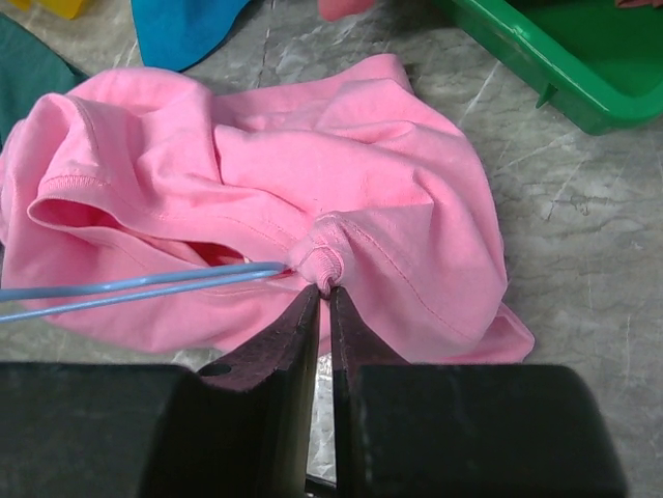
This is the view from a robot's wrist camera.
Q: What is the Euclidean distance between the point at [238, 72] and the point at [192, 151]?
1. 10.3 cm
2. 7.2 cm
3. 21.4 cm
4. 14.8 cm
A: 1
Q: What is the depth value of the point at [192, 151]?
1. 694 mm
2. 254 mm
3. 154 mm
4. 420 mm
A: 2
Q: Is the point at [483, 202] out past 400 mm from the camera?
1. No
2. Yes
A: 1
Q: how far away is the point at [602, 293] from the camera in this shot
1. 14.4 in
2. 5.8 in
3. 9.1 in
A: 3
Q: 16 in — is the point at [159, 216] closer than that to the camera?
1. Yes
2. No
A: 1
